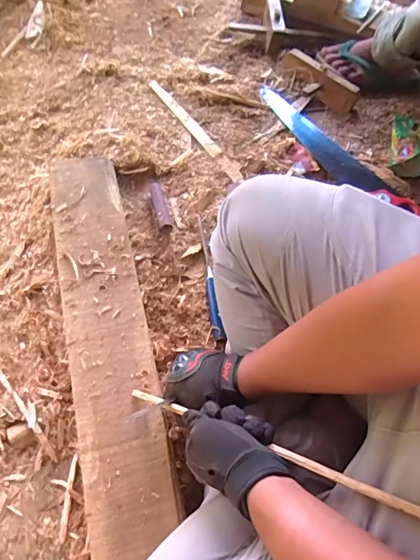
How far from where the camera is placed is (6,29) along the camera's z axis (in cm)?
95.4

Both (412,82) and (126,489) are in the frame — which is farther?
(412,82)

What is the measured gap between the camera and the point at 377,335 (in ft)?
1.133

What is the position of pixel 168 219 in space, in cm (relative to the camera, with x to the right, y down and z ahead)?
(-7.7, -11.2, 74.7)

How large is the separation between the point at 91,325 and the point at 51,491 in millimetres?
240

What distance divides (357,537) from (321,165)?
2.194 feet

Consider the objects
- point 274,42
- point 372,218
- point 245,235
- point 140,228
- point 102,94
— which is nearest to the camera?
point 372,218

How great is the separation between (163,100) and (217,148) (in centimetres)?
18.1

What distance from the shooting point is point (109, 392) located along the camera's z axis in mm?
576

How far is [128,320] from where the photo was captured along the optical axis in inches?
24.58

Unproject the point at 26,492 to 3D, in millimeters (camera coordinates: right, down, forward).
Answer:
(-259, 300, 573)

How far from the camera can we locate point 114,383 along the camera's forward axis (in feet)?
1.909

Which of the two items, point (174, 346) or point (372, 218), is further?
point (174, 346)

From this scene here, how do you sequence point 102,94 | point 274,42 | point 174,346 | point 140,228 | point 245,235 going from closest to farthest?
point 245,235 → point 174,346 → point 140,228 → point 102,94 → point 274,42

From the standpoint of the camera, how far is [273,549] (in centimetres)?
34.2

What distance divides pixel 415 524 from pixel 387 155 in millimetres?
726

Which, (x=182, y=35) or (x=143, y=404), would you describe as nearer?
(x=143, y=404)

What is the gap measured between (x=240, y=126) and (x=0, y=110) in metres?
0.514

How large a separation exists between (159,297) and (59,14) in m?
0.785

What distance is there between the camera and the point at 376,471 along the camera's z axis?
0.383m

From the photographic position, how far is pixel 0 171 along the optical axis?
82.3 cm

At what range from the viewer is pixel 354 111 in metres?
0.917

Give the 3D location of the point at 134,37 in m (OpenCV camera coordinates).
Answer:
(-0.188, -0.602, 1.002)
